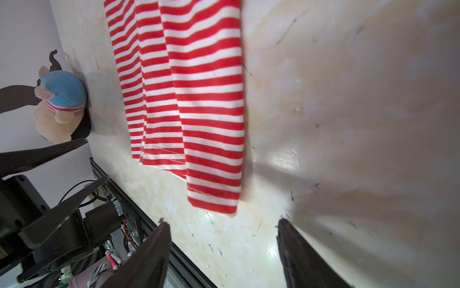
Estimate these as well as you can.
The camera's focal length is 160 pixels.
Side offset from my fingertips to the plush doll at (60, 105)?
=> Left by 357 mm.
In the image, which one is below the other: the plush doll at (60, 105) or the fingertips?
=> The fingertips.
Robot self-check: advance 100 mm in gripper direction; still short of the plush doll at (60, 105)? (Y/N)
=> Y.
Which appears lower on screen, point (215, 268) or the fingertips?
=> Point (215, 268).
